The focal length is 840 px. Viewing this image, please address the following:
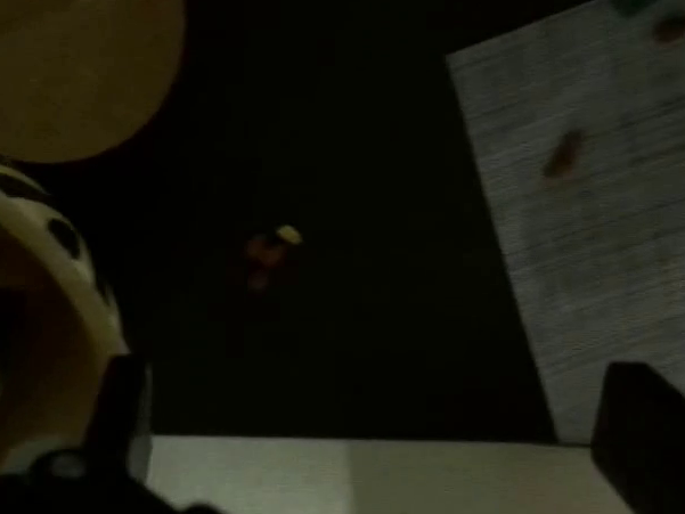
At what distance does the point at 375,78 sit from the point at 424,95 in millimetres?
31

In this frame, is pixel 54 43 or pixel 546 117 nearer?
pixel 54 43

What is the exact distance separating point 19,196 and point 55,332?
6.34 inches

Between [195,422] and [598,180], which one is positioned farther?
[195,422]

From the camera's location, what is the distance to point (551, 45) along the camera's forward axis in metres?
0.50

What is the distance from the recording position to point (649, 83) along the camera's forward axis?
513mm

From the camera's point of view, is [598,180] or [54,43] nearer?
[54,43]

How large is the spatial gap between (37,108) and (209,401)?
0.25 meters

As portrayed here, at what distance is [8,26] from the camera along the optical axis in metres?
0.46

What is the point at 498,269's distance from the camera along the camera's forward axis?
1.873 feet

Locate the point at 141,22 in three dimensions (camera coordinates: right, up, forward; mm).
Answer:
(-113, 133, 466)

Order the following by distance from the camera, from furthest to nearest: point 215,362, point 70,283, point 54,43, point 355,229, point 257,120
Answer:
point 215,362 > point 355,229 > point 257,120 > point 54,43 > point 70,283

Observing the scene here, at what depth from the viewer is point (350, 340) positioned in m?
0.59

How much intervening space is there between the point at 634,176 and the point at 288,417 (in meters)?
0.29

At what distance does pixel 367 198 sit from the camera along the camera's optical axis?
1.771 ft

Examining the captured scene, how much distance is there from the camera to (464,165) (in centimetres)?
53.2

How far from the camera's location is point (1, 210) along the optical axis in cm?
35.9

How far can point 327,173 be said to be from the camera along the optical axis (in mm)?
529

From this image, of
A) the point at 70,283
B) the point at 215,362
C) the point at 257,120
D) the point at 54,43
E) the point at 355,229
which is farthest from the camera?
the point at 215,362

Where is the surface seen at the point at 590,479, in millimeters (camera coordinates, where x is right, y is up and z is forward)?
(174, -159, 623)

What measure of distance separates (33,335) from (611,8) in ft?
1.27

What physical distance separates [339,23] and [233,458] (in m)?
0.33

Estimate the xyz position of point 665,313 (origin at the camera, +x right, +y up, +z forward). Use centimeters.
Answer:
(21.1, -3.9, 59.5)
